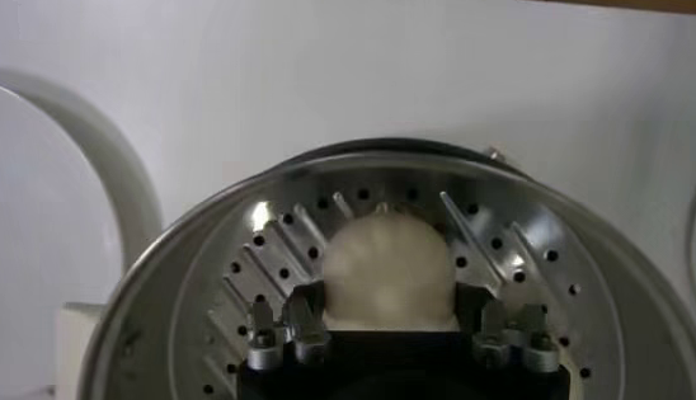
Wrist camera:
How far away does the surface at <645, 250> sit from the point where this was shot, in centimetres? 37.1 centimetres.
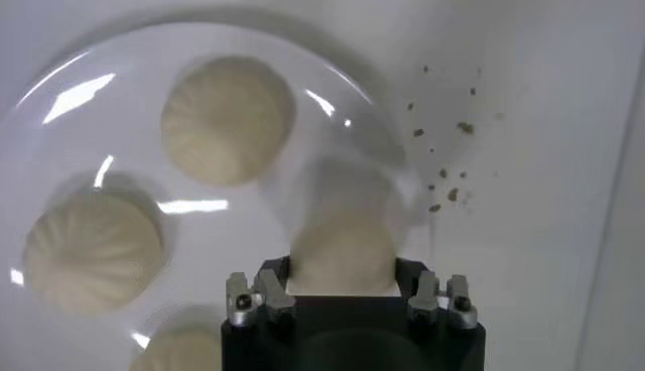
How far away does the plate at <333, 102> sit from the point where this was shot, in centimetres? 25.5 centimetres.
